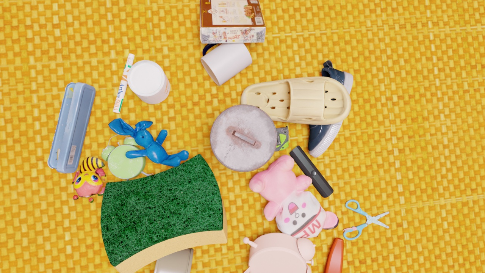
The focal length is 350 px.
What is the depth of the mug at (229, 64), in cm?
83.8
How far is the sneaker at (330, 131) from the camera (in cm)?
84.6
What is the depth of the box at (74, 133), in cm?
79.7
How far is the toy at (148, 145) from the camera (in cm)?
78.4
